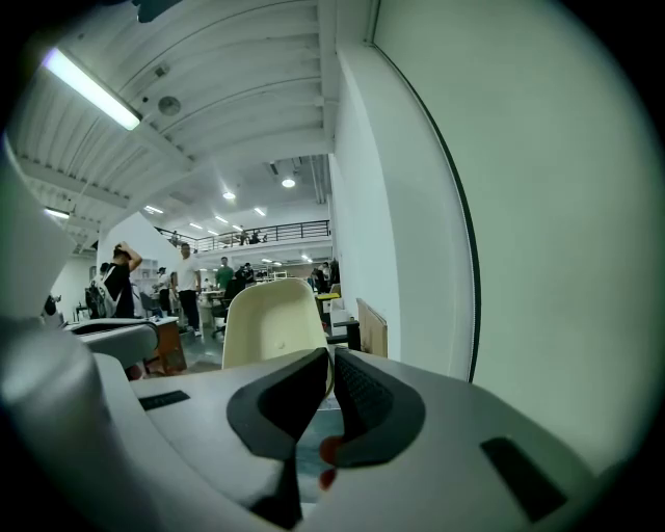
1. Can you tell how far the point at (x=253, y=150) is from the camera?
1.648 m
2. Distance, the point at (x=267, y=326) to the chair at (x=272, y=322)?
0.007 m
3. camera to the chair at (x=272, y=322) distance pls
0.143 m
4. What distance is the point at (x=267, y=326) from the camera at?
0.142 m
